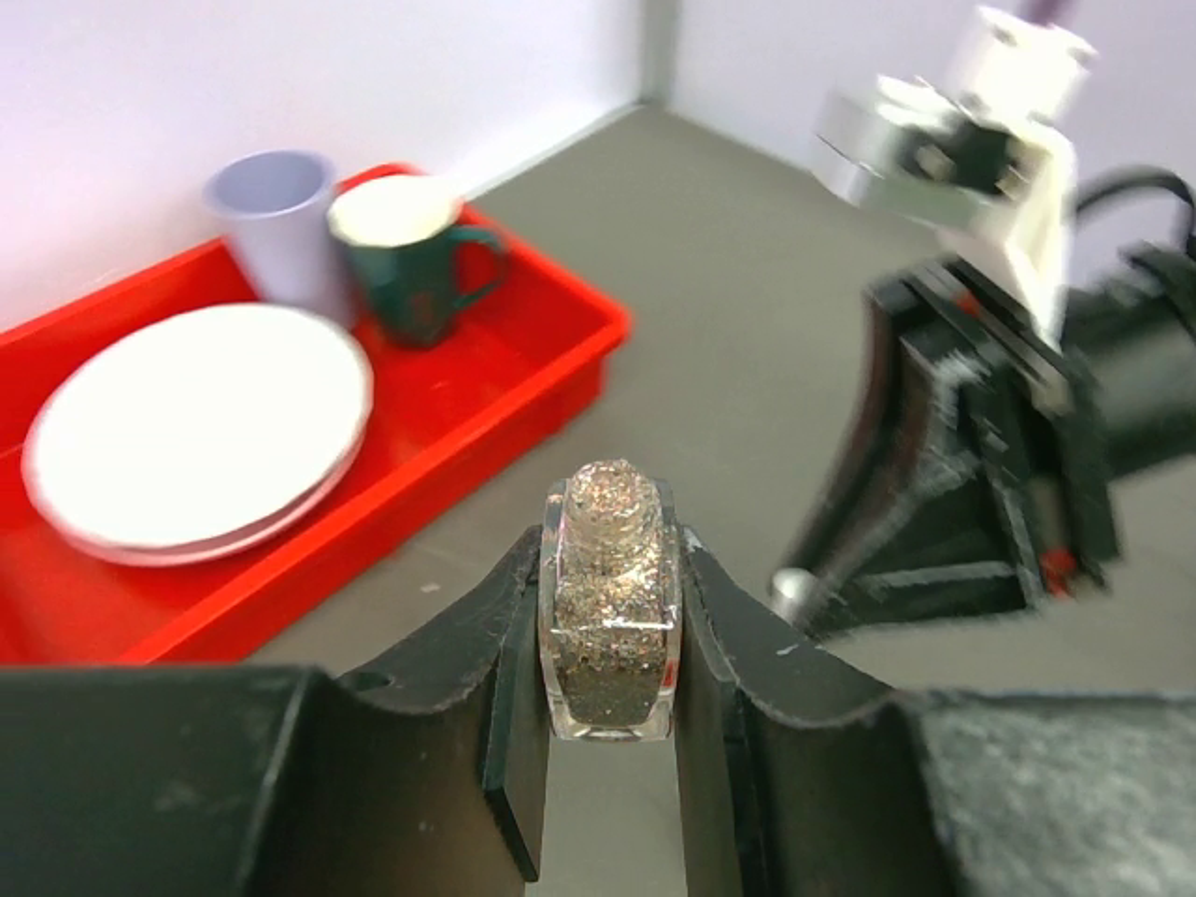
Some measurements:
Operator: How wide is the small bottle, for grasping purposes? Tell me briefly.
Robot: The small bottle measures 0.8 in across.
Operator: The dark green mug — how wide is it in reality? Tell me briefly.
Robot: Measured across, the dark green mug comes to 4.5 in.
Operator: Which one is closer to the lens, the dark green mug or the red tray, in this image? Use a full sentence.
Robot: Comparing the dark green mug and the red tray, the smaller distance from the camera belongs to the dark green mug.
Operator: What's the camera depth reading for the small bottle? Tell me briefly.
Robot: The depth of the small bottle is 4.0 in.
